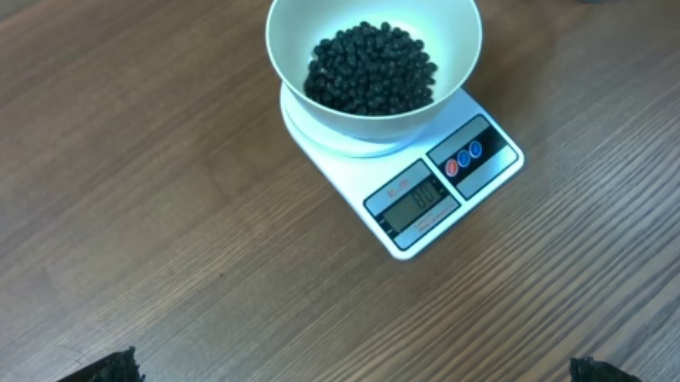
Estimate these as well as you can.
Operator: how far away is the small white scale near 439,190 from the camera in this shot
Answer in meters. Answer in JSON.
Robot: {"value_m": 0.395}
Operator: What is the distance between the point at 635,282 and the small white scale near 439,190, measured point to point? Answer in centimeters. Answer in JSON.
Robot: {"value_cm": 18.4}
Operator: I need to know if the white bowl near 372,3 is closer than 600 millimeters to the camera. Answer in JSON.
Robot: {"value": true}
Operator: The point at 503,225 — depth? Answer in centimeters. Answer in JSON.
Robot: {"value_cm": 39.9}
